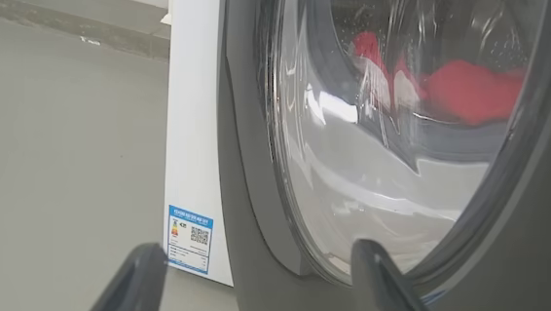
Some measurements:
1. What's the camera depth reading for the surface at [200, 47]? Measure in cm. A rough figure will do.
49
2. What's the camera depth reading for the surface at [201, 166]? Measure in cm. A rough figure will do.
57
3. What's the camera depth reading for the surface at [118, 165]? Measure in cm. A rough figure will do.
88
